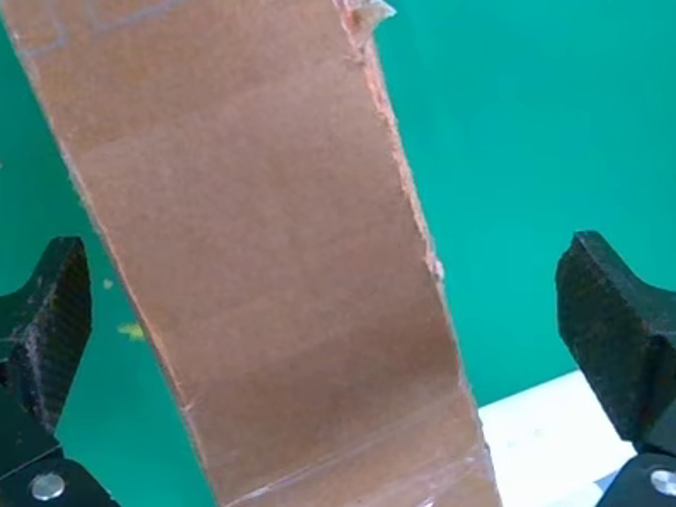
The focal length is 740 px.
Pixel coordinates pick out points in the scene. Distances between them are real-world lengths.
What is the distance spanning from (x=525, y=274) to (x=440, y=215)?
75 mm

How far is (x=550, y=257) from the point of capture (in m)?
0.472

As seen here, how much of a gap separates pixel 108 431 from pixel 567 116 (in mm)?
329

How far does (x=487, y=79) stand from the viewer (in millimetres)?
411

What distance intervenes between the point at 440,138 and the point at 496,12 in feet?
0.239

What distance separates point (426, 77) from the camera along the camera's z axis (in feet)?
1.313

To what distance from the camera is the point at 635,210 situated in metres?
0.476

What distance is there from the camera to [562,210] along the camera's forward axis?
18.13 inches

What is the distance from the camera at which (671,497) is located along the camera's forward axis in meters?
0.088

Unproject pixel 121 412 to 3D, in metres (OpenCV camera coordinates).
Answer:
(-0.130, 0.095, 0.439)

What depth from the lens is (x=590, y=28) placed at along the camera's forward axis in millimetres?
417

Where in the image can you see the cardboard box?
(232, 160)

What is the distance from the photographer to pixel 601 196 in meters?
0.464

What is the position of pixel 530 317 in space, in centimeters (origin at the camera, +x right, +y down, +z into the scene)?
(12.1, 4.0, 48.7)
